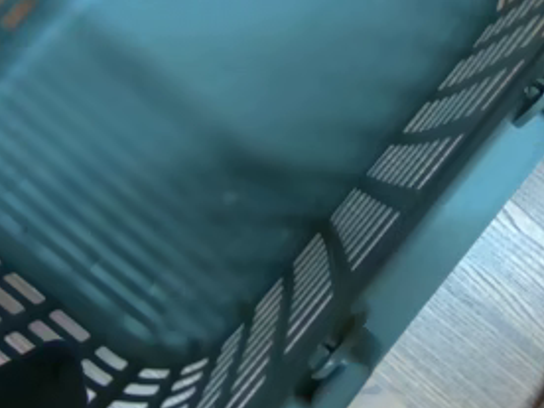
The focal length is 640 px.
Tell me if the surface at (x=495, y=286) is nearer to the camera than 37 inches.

yes

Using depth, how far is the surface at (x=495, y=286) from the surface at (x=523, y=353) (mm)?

52 millimetres

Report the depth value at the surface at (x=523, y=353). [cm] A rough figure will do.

45 centimetres

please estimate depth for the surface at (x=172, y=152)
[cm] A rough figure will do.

46 centimetres

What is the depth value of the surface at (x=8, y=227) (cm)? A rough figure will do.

47 centimetres

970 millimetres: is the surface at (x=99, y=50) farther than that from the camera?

no

